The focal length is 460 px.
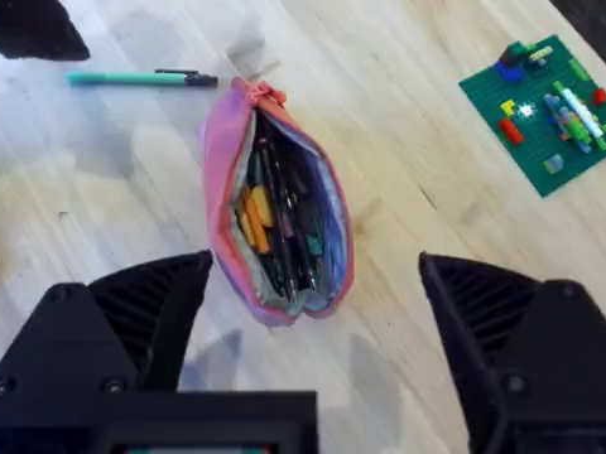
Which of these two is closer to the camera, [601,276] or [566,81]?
[601,276]

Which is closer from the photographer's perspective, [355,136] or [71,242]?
[71,242]

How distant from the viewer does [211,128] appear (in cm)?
42.7

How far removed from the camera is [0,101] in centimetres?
44.8

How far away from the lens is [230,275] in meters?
0.406

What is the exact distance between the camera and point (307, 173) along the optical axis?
1.309 feet

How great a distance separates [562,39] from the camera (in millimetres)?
566

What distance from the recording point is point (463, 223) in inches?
18.83

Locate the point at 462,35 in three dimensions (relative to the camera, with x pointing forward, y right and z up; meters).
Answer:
(0.548, 0.191, 0.230)

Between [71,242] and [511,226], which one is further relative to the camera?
[511,226]

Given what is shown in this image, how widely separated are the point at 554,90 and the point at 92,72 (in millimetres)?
509

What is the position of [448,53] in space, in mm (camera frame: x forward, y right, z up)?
(537, 171, 205)

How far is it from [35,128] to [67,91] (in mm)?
48

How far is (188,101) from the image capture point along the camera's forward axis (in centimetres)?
47.5

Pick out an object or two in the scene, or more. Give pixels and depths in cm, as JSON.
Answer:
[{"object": "pink bag", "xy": [277, 208], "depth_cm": 41.9}]

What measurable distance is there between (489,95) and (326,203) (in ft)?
0.926

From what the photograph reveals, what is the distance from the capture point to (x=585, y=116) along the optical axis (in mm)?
502

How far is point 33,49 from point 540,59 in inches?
20.28
